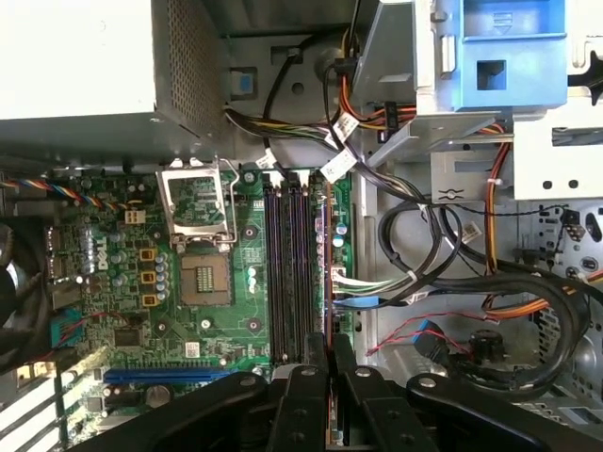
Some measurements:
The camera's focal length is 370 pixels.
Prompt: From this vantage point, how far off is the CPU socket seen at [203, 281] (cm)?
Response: about 30.0 centimetres

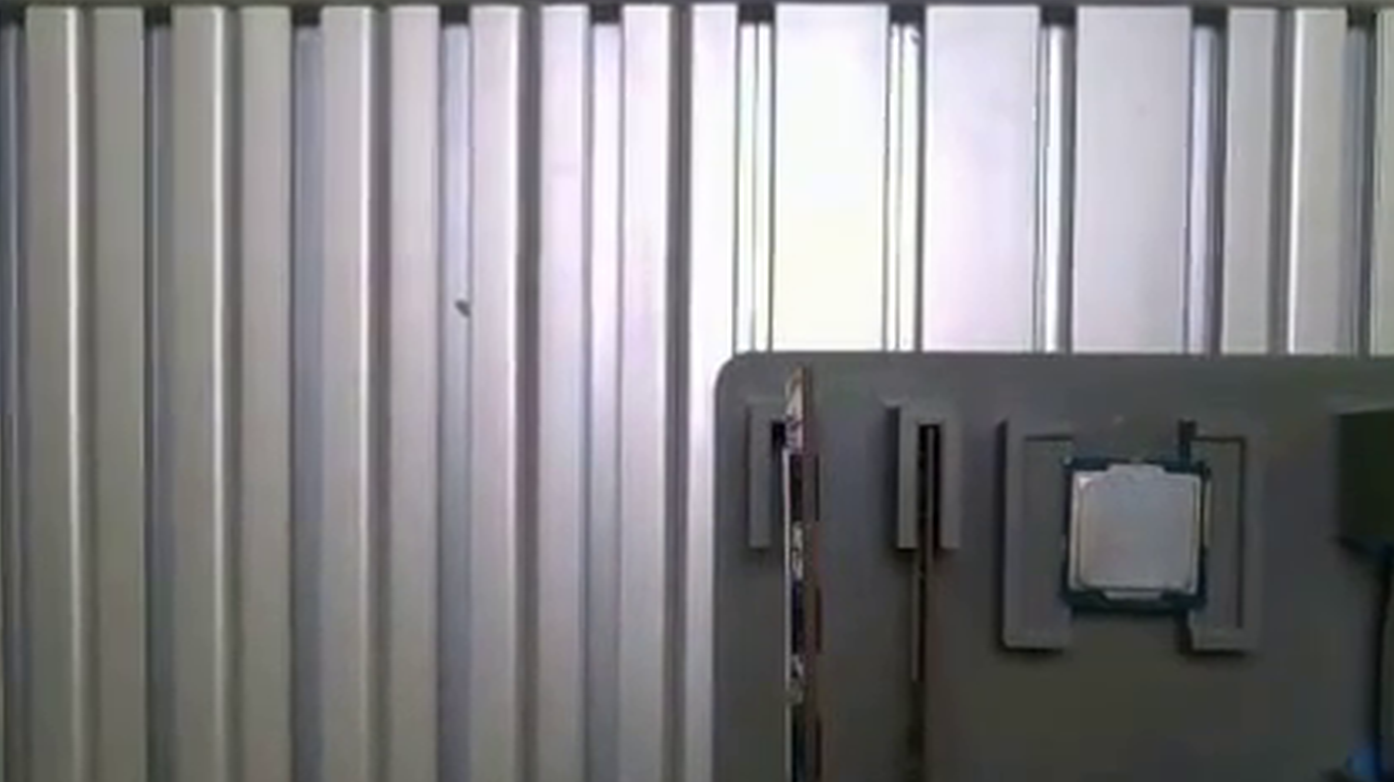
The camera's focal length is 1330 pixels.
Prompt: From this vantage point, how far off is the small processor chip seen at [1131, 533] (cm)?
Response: about 32.6 centimetres

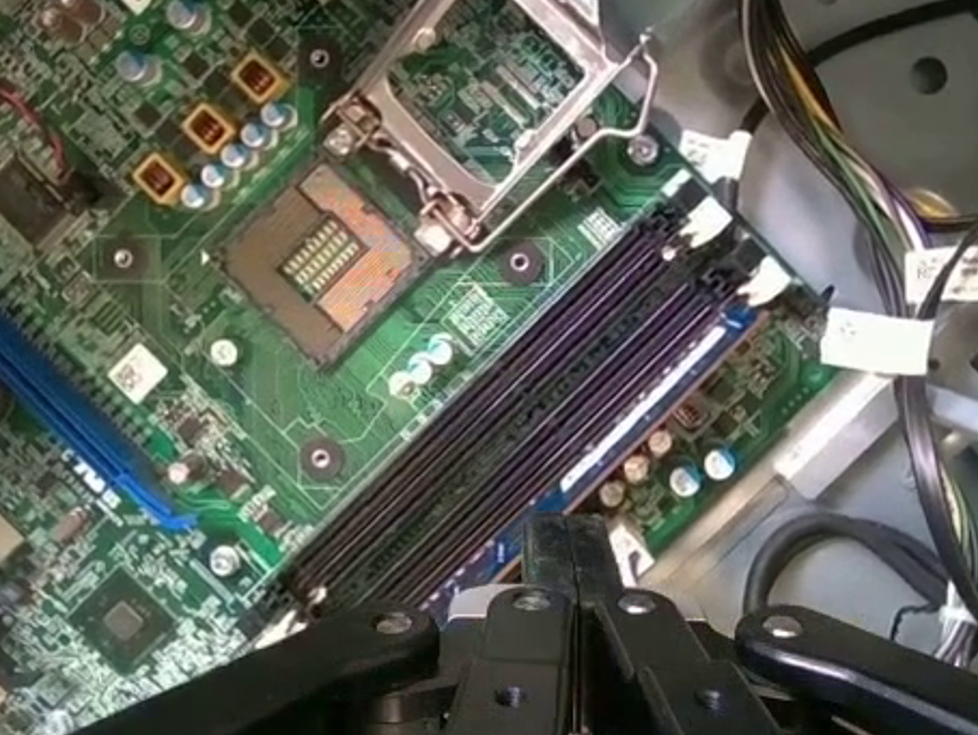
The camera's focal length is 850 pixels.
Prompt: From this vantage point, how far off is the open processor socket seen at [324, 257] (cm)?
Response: about 22.6 centimetres

